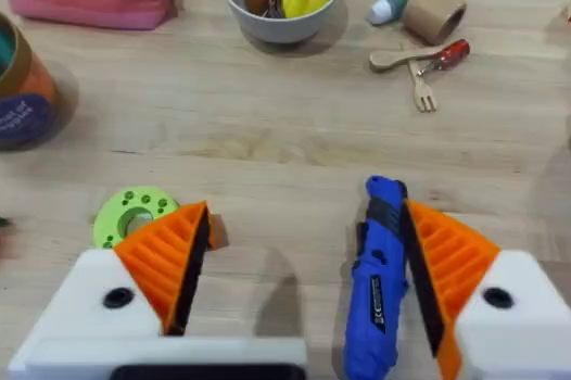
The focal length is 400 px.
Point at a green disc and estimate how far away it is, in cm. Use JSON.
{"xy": [140, 200], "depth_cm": 41.9}
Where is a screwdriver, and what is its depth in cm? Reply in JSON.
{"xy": [379, 282], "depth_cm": 36.3}
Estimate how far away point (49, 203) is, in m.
0.44
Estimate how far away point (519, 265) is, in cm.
13.1
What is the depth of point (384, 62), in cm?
49.5
